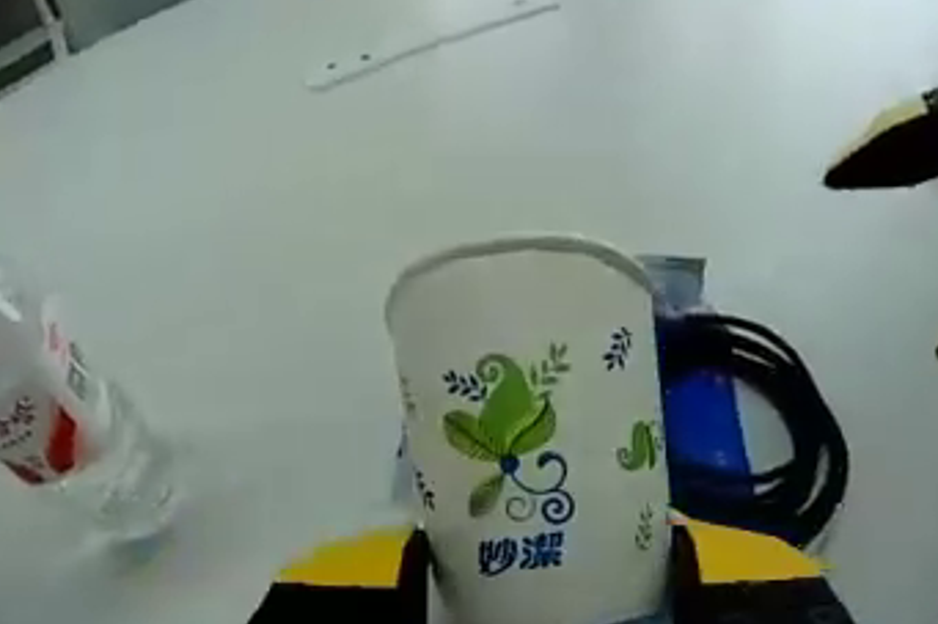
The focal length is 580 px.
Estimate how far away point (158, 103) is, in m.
0.48
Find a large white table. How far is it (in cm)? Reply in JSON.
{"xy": [559, 119], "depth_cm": 41.6}
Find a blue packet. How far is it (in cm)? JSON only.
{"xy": [697, 449], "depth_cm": 21.1}
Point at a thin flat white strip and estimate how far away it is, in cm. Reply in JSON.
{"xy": [430, 42], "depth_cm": 52.4}
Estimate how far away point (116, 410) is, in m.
0.18
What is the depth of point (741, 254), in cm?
31.4
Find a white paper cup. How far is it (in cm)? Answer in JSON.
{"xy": [529, 438], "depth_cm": 10.3}
